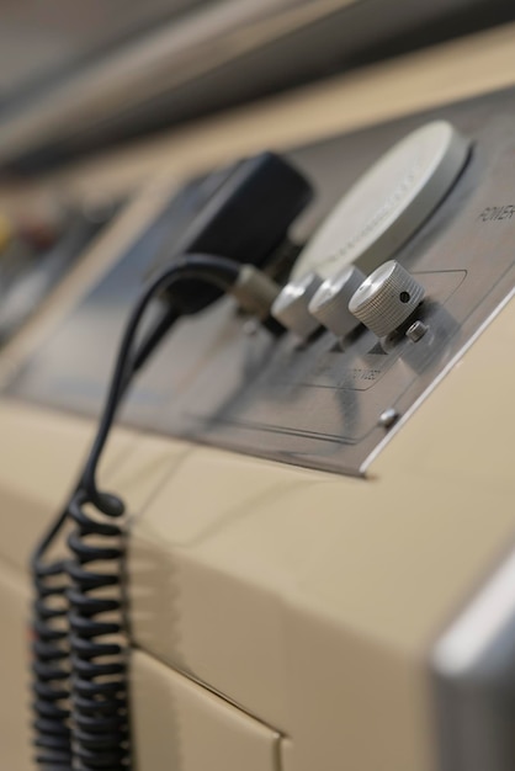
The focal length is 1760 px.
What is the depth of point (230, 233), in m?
0.655
